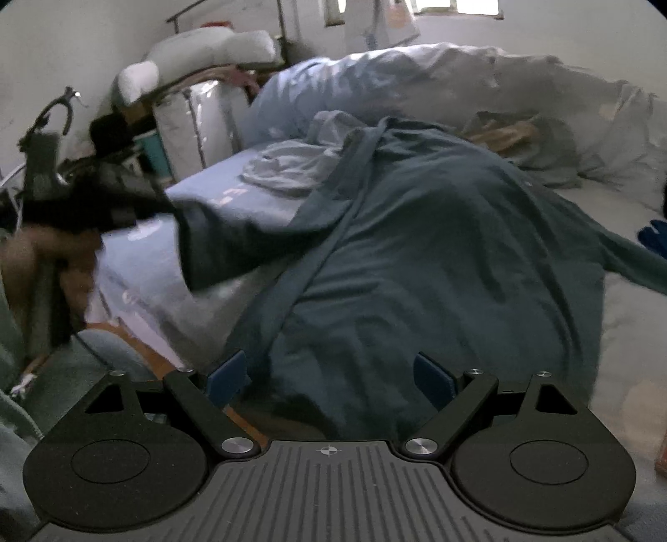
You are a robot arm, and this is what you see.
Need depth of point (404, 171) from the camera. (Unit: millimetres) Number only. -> 485
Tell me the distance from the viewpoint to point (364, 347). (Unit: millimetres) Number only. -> 310
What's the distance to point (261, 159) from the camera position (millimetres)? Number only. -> 729
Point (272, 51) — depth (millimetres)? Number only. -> 1001
